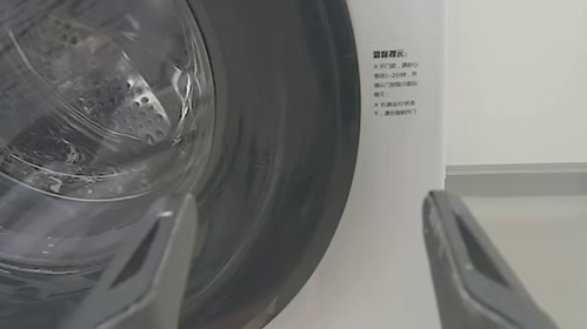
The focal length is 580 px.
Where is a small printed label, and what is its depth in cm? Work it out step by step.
Pixel: (393, 66)
Endpoints: (395, 49), (395, 118)
Size in pixels = 118 - 49 = 69 px
Real size ≈ 4.6 cm
Distance = focal length × real size / size in pixels = 580 × 4.6 / 69 = 38.7 cm
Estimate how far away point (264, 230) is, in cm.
41.6
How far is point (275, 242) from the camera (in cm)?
41.8
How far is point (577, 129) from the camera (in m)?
1.008
